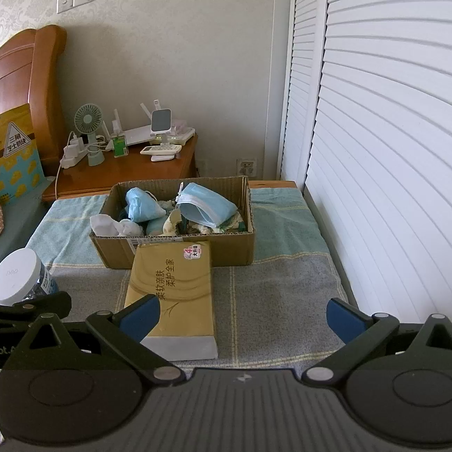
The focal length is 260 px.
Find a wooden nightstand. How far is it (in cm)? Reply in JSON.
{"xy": [82, 179], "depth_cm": 68.5}
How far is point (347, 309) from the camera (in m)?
0.108
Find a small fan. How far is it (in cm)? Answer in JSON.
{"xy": [88, 120], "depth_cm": 67.0}
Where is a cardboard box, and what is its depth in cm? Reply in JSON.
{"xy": [232, 248], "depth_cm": 34.0}
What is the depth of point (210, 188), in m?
0.424
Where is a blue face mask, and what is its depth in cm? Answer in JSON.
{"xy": [200, 204], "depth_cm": 35.5}
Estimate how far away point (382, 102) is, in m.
0.239
